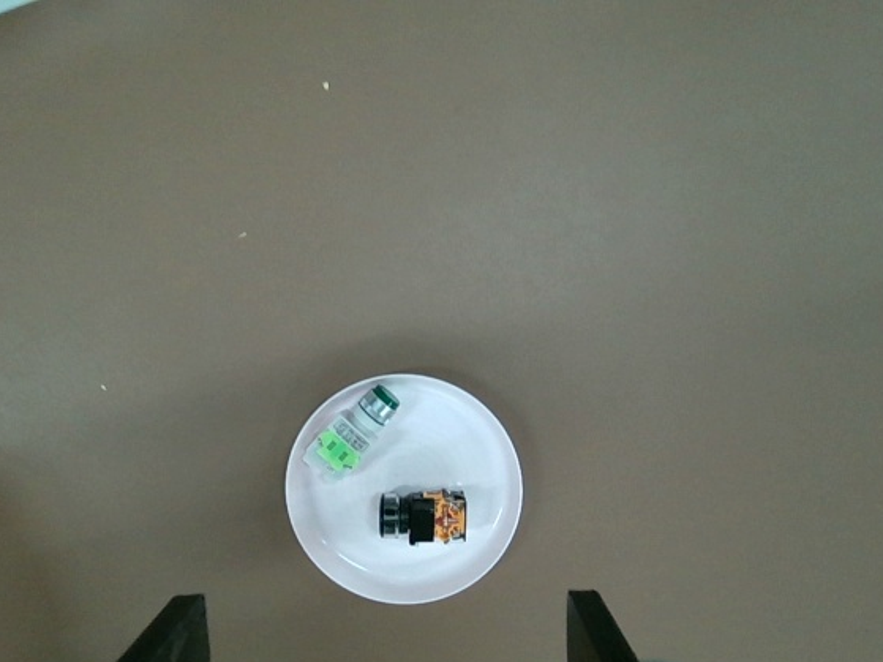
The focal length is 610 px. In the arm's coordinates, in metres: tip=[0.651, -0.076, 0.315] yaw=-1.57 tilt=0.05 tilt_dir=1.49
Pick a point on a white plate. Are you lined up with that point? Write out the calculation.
White plate: at (443, 441)
Spot straight below the gripper: (428, 412)
Error right in the picture ≈ 0.011 m
Error up in the picture ≈ -0.024 m
Picture right, in the arm's axes = (cos(yaw), sin(yaw)) = (cos(-1.57), sin(-1.57)) = (0.001, -1.000)
Picture up, in the arm's axes = (-sin(yaw), cos(yaw)) = (1.000, 0.001)
Move = error right · picture right + error up · picture up = 0.011 · (0.001, -1.000) + (-0.024) · (1.000, 0.001) = (-0.024, -0.011) m
New position = tip + move = (0.651, -0.076) + (-0.024, -0.011) = (0.627, -0.087) m
Length of the move = √((-0.024)² + (-0.011)²) = 0.026 m
Lined up (within 0.02 m)? 0.026 ≥ 0.02, so no
